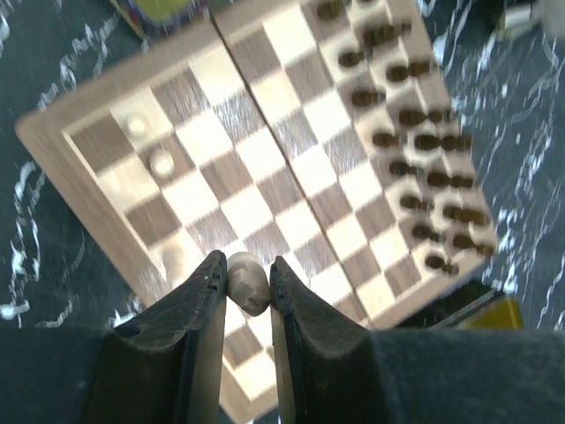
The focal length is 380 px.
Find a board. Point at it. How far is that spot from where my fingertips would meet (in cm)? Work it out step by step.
Where the fingertips would meet: pixel (247, 261), depth ~ 14.9 cm
Board: pixel (282, 187), depth ~ 28.4 cm
Forward = object depth - fingertip depth = 28.4 - 14.9 = 13.5 cm
Right of the fingertips ~ 2.4 cm
Down from the fingertips ~ -3.8 cm
Straight-line distance = sqrt(forward**2 + right**2 + down**2) = sqrt(13.5**2 + 2.4**2 + (-3.8)**2) = 14.2 cm
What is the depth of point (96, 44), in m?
0.26
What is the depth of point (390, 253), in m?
0.32
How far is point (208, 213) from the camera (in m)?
0.28
